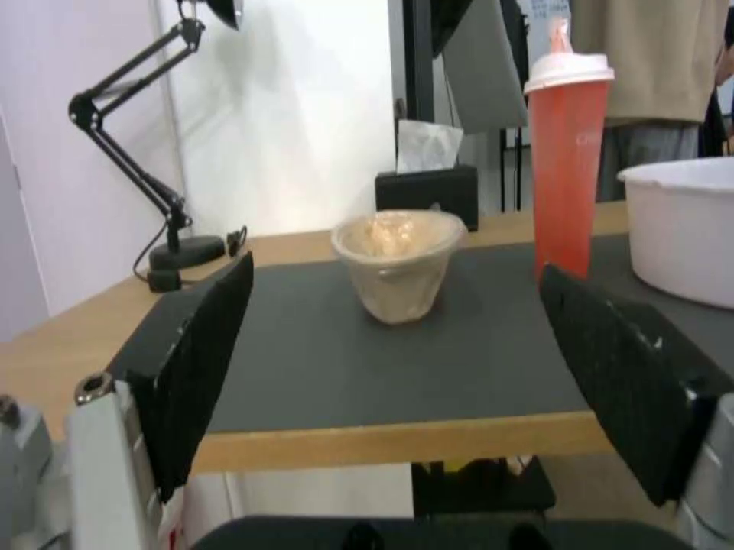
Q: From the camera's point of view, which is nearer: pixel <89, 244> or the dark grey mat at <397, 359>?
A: The dark grey mat at <397, 359>
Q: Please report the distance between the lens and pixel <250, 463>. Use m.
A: 0.278 m
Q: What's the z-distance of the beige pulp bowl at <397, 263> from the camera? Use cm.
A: 33.5 cm
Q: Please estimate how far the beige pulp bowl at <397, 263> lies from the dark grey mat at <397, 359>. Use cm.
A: 6.5 cm
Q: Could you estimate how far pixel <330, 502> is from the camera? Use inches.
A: 43.3 in
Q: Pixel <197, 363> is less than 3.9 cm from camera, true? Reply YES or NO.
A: NO
